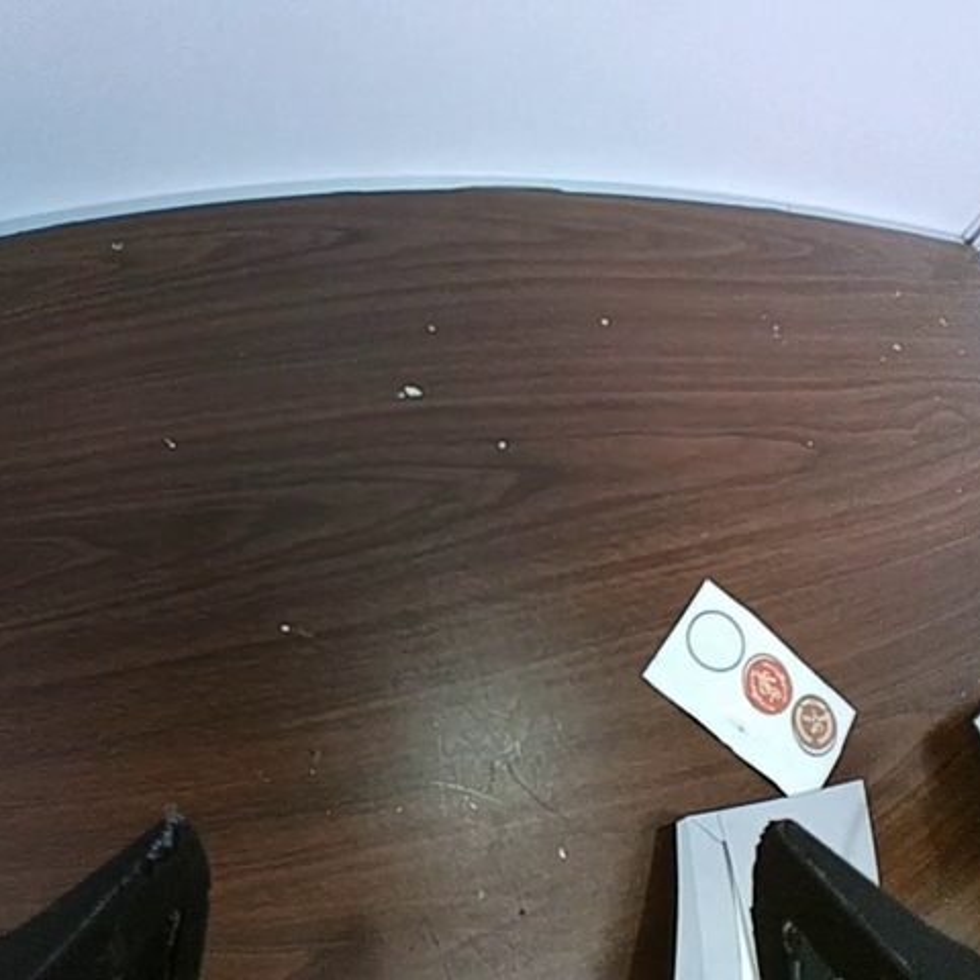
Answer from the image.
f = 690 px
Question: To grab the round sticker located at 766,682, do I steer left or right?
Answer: Going by the photo, right.

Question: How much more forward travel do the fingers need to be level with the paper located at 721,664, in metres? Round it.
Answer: 0.20m along the approach axis.

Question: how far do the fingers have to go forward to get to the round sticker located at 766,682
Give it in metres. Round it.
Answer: 0.19m or so.

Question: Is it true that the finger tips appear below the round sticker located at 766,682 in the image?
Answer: Yes.

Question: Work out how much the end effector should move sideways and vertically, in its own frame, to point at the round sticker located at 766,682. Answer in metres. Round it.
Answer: To line the gripper up with the round sticker located at 766,682 in its own frame, it should move 0.15m to the right and 0.12m down.

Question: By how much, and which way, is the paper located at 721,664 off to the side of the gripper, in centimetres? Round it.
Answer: For the paper located at 721,664: 12cm to the right.

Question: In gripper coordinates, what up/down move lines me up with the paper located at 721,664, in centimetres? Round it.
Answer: The TCP, moving up or down in the gripper's frame to center on the paper located at 721,664, needs to go 11cm down.

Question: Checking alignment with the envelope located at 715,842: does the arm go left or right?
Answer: Confirmed: right.

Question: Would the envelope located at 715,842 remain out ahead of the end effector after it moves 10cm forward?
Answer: Yes.

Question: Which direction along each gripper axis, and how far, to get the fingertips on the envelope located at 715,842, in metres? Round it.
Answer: The fingertips will meet the envelope located at 715,842 after a gripper-frame move of 0.11m to the right, 0.17m down and 0.13m forward.

